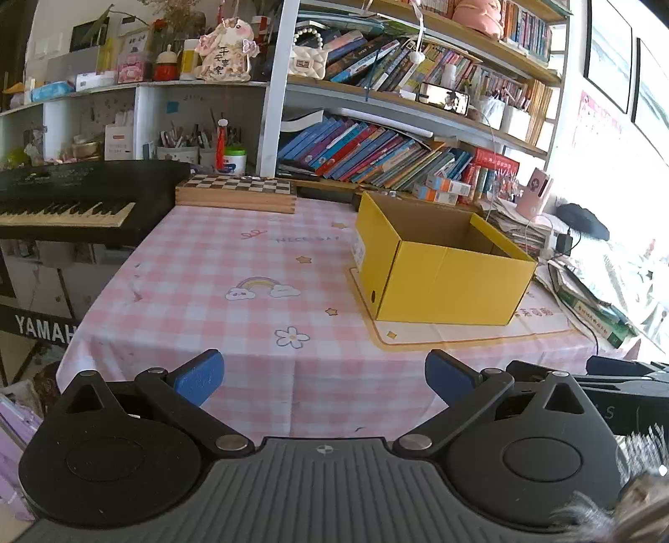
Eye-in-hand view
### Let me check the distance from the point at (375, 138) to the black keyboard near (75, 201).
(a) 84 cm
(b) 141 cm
a

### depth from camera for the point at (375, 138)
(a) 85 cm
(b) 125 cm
a

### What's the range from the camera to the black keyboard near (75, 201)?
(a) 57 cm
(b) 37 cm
a

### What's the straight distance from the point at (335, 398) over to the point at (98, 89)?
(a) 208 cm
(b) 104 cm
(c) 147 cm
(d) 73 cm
b

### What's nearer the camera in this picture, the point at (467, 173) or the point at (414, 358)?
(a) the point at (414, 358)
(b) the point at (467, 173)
a

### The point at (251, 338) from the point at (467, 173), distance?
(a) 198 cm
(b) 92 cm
b

